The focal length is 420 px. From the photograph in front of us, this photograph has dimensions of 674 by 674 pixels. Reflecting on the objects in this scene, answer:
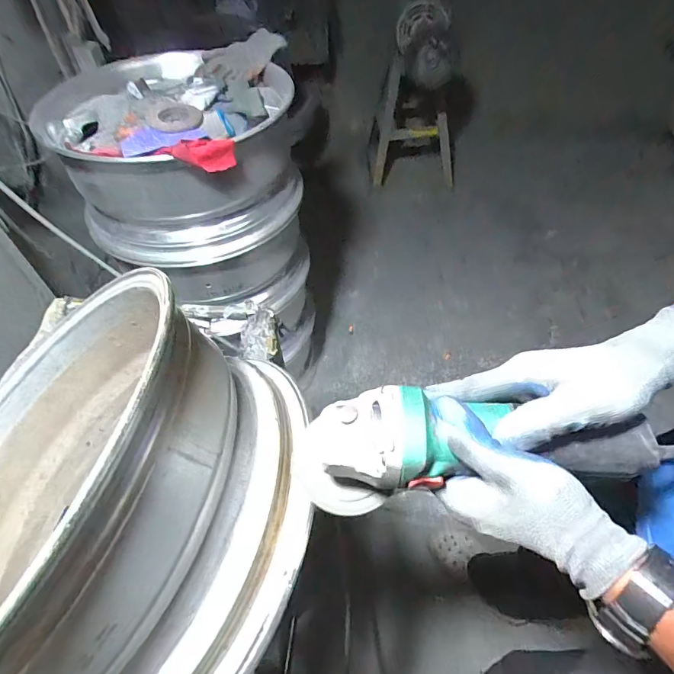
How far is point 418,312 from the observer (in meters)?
1.51

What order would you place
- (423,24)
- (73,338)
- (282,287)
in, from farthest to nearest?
(423,24)
(282,287)
(73,338)

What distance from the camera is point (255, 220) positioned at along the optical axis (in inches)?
33.39

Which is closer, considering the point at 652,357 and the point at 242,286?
the point at 652,357

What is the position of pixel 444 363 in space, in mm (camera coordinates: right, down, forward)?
(377, 93, 1486)

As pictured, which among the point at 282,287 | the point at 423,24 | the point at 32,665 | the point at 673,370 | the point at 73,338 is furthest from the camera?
the point at 423,24

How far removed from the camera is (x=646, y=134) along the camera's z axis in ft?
5.71

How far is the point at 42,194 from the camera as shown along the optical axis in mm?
1019

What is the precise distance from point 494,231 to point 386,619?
166.7cm

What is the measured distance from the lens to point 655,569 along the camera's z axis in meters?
0.25

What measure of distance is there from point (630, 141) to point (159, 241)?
6.566 feet

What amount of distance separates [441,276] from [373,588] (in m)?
1.03

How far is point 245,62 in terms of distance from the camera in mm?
861

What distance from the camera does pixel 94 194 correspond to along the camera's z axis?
788mm

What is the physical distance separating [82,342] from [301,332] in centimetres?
73.6

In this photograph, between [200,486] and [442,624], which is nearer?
[200,486]

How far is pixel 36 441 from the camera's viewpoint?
546 mm

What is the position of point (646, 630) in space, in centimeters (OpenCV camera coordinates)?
(18.0, 17.1, 24.5)

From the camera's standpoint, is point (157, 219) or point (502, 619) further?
point (502, 619)

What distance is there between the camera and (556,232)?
1.89 metres

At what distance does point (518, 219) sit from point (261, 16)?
137.5 centimetres

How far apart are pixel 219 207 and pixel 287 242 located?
7.62 inches

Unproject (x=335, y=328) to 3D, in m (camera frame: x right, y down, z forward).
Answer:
(-0.004, -0.030, 1.450)
